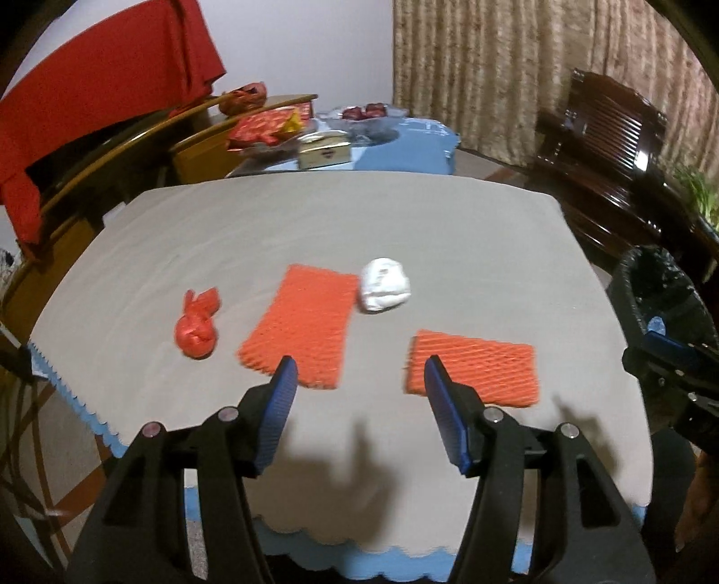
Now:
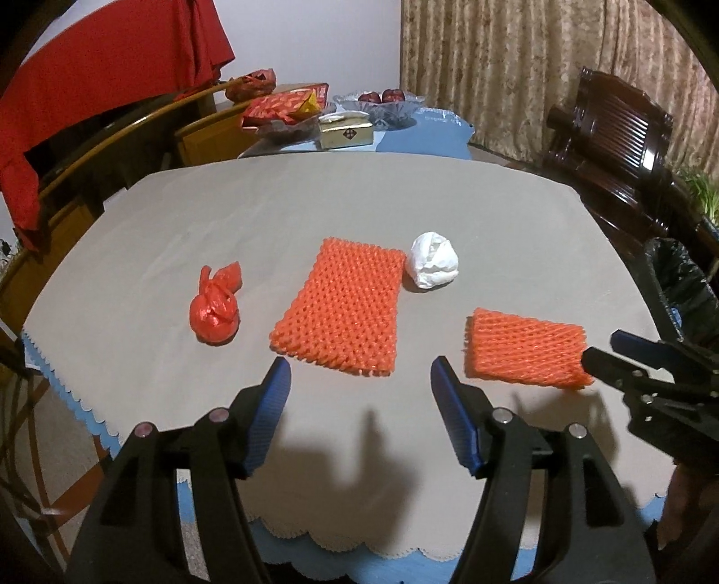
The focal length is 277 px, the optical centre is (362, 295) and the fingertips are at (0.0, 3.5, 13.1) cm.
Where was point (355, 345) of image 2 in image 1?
[307, 363]
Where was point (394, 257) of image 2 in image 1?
[348, 281]
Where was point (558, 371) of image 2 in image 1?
[499, 390]
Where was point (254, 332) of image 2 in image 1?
[227, 349]
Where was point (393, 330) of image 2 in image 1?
[340, 349]
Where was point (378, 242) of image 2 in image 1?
[337, 266]
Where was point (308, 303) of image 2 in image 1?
[271, 324]
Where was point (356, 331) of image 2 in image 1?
[308, 350]
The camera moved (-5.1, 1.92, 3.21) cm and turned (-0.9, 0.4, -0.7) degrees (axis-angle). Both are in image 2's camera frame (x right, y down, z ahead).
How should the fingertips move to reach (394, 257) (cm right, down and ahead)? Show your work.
In image 1: (348, 281)
Lens distortion: small
Without the rotation = (348, 281) rotated by (0.9, -0.4, 0.7) degrees = (346, 276)
Parallax in x = 346 − 394 = -48 px
Pixels from centre = 346 − 362 = -16 px
Depth = (focal length × move right − pixels from centre × move ahead) ÷ parallax = (277 × (-5.1) − (-16) × 3.21) ÷ (-48) = (-1412.7 − (-51.36)) ÷ (-48) = -1361.34 ÷ (-48) = 28.4 cm
Right of the camera = (x − centre x) × depth ÷ focal length = (394 − 362) × 28.4 ÷ 277 = 3.3 cm
Down from the camera = (y − centre y) × depth ÷ focal length = (257 − 295) × 28.4 ÷ 277 = -3.9 cm
From the fingertips = (right, down, depth) − fingertips = (3.3, -3.9, 28.4) − (0.0, 3.5, 13.1) = (3.3, -7.4, 15.3) cm
If I closed now, would that point be between the fingertips? no
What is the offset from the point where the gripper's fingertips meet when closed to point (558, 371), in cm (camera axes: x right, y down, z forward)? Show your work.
In image 1: (499, 390)
Lens distortion: too large to triangulate
Estimated depth ≈ 19.7 cm
Right of the camera ≈ 17.8 cm
Down from the camera ≈ 6.9 cm
From the fingertips = (right, down, depth) − fingertips = (17.8, 6.9, 19.7) − (0.0, 3.5, 13.1) = (17.8, 3.4, 6.6) cm
If I closed now, would that point be between the fingertips? no
